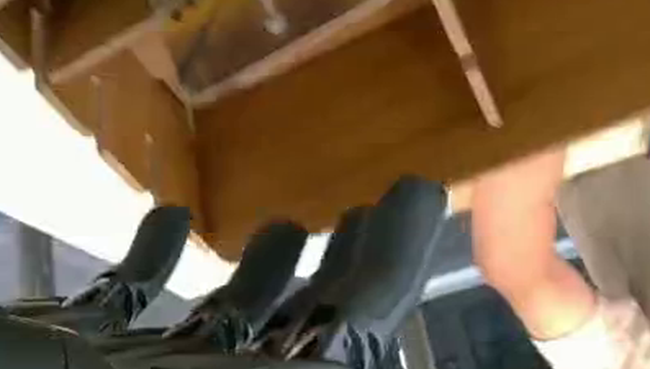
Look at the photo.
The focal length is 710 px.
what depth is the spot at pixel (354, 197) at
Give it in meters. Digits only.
0.213

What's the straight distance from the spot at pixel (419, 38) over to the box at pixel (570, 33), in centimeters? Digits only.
4.5

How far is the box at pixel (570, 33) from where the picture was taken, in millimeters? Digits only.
203

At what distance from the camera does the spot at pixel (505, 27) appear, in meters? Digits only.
0.213

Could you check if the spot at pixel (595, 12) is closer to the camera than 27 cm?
yes

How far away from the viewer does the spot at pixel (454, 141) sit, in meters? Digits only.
0.205

